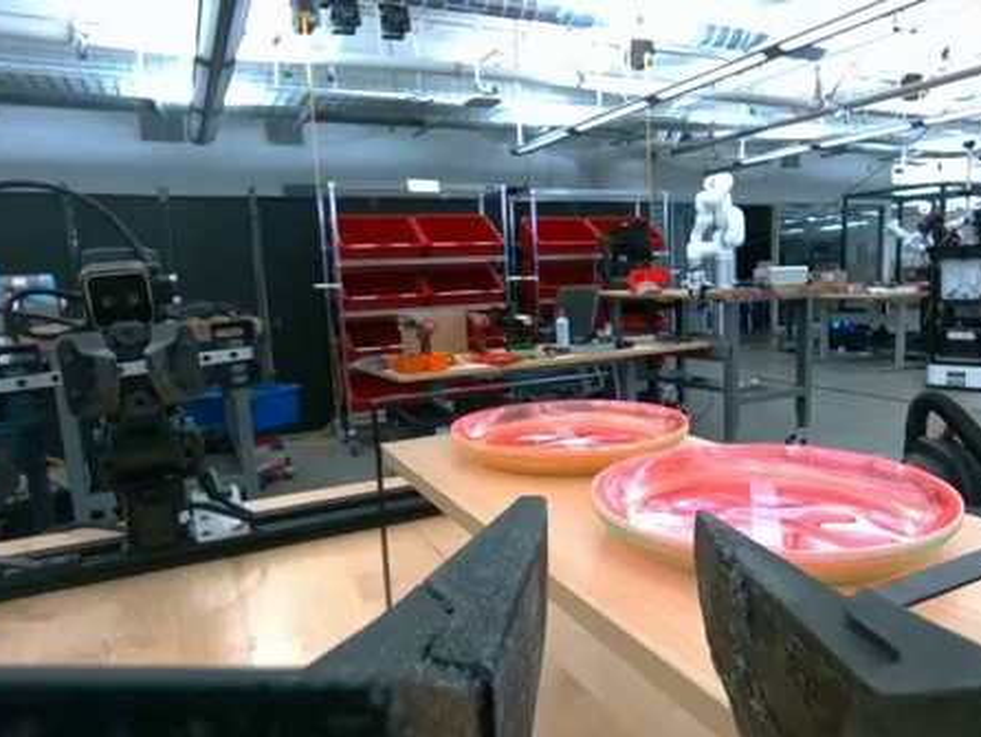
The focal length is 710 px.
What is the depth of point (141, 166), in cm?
451.4
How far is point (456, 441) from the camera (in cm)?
45.4
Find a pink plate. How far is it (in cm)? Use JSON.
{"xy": [843, 509], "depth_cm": 31.3}
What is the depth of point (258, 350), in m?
0.630
